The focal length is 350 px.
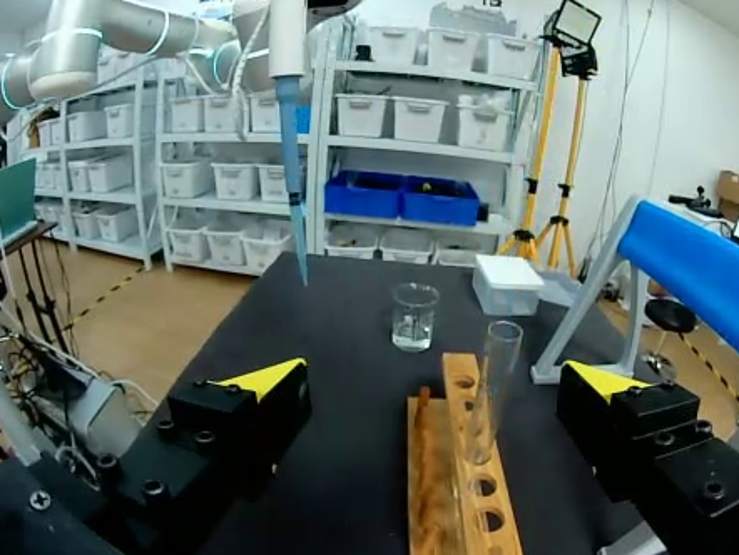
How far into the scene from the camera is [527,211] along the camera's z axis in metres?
1.728

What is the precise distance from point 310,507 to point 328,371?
20.3 centimetres

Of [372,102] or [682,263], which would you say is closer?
[682,263]

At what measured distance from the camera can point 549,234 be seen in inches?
90.34

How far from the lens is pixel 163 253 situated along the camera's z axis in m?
2.604

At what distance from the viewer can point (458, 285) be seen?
705 mm

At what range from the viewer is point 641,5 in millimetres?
1458

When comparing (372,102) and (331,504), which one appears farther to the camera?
(372,102)

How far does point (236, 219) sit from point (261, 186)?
447mm

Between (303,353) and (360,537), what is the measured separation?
0.282 metres

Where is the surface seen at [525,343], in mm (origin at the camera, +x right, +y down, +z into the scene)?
(243, 110, 515)

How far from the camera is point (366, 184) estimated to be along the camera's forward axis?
7.136 ft

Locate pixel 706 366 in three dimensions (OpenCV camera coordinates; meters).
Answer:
(1.977, 0.633, 1.356)

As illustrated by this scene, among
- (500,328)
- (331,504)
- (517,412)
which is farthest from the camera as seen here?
(517,412)

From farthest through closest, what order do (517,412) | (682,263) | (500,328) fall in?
(517,412), (682,263), (500,328)

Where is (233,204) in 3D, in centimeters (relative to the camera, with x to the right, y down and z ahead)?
(-86.8, -42.8, 207.1)

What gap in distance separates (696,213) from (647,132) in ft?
2.839

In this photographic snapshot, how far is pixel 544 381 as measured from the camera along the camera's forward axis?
42.5 centimetres

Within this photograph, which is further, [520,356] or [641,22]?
[641,22]

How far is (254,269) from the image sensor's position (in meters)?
2.180

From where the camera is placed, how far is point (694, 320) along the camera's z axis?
1222 millimetres

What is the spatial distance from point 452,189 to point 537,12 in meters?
1.445

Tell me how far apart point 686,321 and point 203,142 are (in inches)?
131.92
